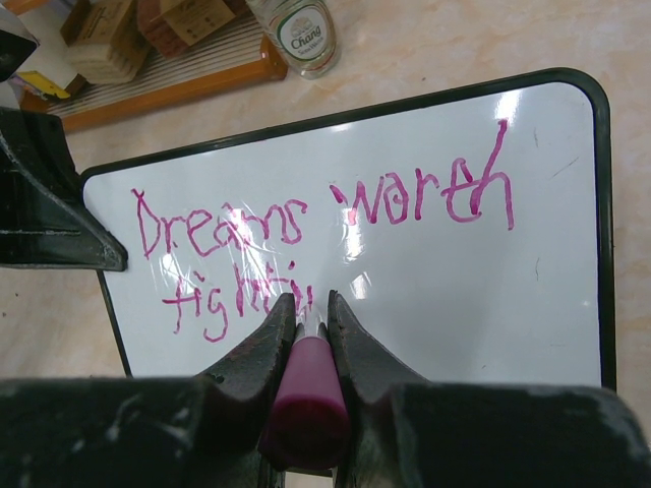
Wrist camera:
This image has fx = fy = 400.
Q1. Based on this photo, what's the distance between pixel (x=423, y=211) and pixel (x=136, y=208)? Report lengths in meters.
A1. about 0.176 m

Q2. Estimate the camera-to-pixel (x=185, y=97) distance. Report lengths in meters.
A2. about 0.495 m

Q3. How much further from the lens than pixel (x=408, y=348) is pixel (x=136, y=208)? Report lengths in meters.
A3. about 0.041 m

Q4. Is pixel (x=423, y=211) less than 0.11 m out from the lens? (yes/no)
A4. no

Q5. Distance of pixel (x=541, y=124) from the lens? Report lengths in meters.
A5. about 0.165 m

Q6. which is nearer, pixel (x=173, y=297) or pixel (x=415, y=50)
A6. pixel (x=173, y=297)

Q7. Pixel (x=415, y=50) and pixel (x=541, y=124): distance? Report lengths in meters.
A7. about 0.263 m

